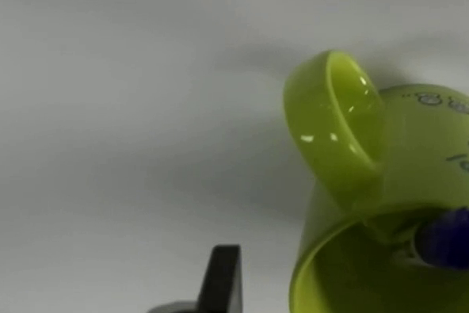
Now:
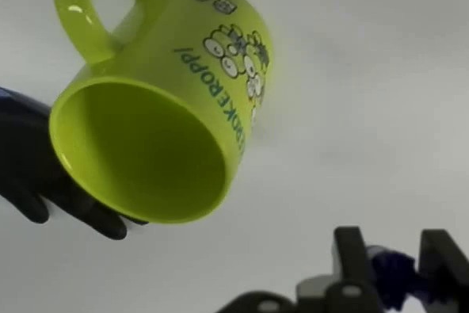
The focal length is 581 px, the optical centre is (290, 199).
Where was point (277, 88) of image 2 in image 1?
hidden
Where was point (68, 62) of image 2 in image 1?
hidden
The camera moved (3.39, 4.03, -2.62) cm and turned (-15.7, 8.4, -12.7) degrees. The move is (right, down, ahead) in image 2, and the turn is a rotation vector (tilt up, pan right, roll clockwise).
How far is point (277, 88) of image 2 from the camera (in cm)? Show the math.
Same point in image 1: hidden, so can't triangulate
Depth ≈ 35.1 cm
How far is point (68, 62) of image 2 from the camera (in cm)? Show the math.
Same point in image 1: hidden, so can't triangulate
Depth ≈ 36.5 cm
